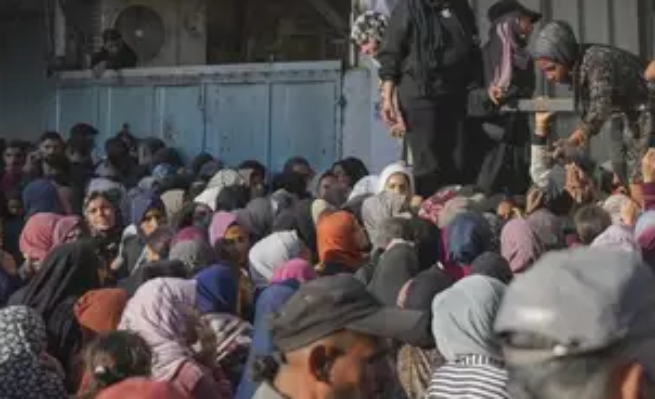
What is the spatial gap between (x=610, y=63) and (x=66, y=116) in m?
9.93

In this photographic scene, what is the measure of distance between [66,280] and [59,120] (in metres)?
13.0

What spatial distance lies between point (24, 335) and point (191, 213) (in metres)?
4.44

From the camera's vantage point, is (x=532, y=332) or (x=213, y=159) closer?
(x=532, y=332)

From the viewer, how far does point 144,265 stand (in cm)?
798

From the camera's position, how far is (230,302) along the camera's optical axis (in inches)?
277

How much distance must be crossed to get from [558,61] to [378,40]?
2.55m

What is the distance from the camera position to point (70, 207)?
42.6ft

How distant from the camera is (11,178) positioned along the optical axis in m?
14.3

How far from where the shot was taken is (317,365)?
364cm

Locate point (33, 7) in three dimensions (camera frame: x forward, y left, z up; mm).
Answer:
(21963, 3523, 2301)

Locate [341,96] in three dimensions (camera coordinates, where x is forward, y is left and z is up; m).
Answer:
(15.33, -0.12, 0.88)

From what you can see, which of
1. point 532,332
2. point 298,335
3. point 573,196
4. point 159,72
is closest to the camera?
point 532,332

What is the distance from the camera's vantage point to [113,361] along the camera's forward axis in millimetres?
4978

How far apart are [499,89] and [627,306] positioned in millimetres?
9220

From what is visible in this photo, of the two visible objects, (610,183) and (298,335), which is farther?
(610,183)

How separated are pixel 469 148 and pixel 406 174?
1403 mm

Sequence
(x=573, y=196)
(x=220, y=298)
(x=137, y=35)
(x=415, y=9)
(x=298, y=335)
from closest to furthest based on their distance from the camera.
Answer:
(x=298, y=335)
(x=220, y=298)
(x=573, y=196)
(x=415, y=9)
(x=137, y=35)

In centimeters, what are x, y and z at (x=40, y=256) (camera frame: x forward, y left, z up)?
(887, 140, -28)

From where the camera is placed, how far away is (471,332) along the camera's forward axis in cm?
481

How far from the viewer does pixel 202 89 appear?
17.1 meters

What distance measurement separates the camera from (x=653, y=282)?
7.53 ft

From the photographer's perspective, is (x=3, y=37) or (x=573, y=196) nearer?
(x=573, y=196)
